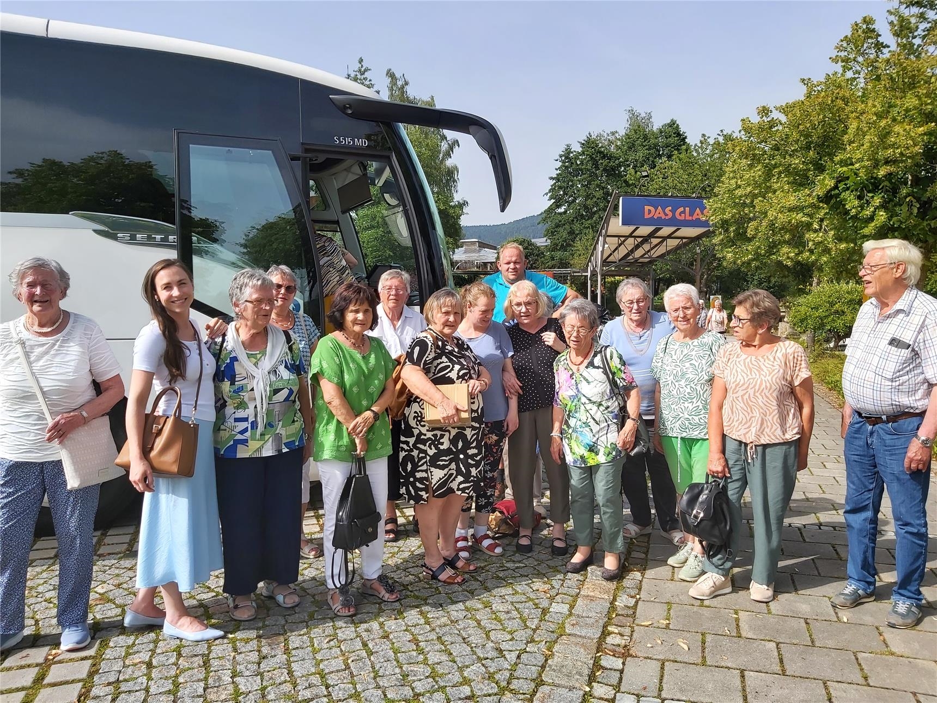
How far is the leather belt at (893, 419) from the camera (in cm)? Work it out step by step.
Endpoints: (857, 416), (922, 416)
Real span ≈ 35.1 cm
Apparent span = 922 − 857 = 65 px
Focal length ≈ 670 px
Depth = focal length × real span ÷ apparent span = 670 × 35.1 ÷ 65 = 361.8 cm
